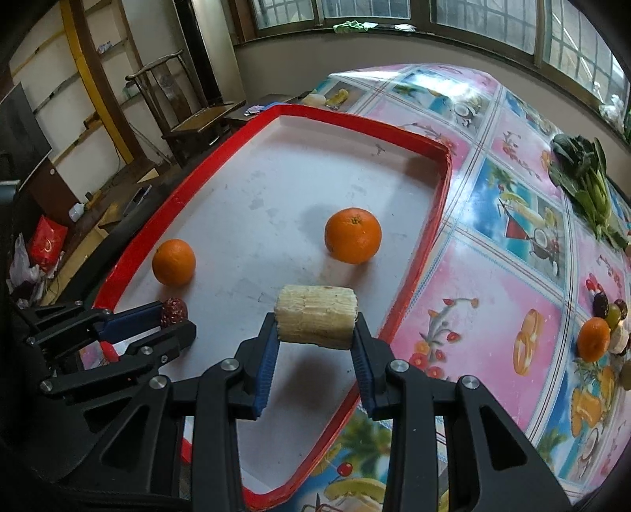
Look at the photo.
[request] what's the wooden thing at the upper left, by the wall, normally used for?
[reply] It's a chair, so it's normally used for sitting on.
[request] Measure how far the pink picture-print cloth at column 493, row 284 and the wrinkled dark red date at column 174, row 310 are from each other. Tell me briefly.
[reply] Approximately 8.6 inches.
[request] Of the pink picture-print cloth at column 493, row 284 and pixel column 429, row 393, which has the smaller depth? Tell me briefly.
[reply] Looks like pixel column 429, row 393.
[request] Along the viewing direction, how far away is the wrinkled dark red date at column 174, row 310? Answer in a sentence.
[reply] It's 5.3 inches away.
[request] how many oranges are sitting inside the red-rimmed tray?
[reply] There are two oranges inside the tray.
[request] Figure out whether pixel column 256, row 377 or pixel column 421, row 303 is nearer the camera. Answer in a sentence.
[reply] It's pixel column 256, row 377.
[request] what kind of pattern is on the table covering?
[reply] It has a grid of colourful panels printed with fruit and drink pictures.
